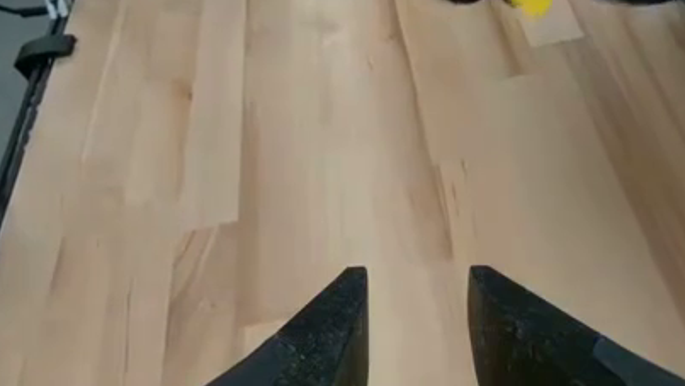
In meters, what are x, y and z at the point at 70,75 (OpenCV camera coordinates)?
(-0.251, -0.109, 0.524)

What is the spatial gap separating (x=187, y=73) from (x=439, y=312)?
30.7 centimetres

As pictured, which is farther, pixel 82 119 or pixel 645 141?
pixel 82 119

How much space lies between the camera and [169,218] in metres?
0.400

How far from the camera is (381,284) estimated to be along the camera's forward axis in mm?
334

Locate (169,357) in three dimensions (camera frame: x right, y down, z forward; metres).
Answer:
(-0.104, 0.100, 0.340)

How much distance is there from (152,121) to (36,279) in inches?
5.83

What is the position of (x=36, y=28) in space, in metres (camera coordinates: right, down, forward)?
(-0.324, -0.175, 0.601)

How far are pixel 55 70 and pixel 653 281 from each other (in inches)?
20.82

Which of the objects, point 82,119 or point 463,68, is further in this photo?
point 82,119

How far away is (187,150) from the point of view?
1.425 feet

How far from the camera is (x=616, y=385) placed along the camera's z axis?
6.0 cm

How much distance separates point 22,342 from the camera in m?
0.371

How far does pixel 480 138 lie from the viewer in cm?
37.7

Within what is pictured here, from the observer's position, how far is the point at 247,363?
6.9 centimetres

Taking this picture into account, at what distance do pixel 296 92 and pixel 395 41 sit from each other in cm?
9.2

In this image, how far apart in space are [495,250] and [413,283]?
0.053 m

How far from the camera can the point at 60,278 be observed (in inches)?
15.48

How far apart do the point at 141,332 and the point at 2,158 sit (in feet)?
0.747

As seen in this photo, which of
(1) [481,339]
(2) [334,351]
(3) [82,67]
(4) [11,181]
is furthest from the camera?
(3) [82,67]

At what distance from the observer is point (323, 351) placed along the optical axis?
0.232 ft

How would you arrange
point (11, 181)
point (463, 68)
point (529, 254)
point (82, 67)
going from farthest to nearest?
point (82, 67) → point (11, 181) → point (463, 68) → point (529, 254)

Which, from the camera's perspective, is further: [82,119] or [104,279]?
[82,119]
